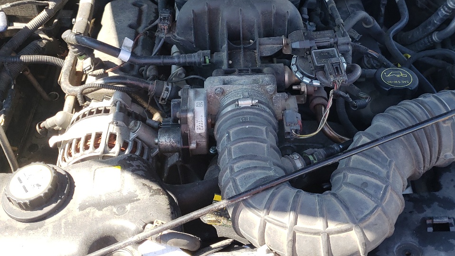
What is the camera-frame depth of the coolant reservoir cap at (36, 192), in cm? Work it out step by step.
Opposite edges: (2, 192), (71, 192)
True span across the line of sight ≈ 9.3 cm
Span in pixels = 71 - 2 = 69 px
Focal length ≈ 570 px
Depth = focal length * true span / span in pixels = 570 * 9.3 / 69 = 76.8 cm
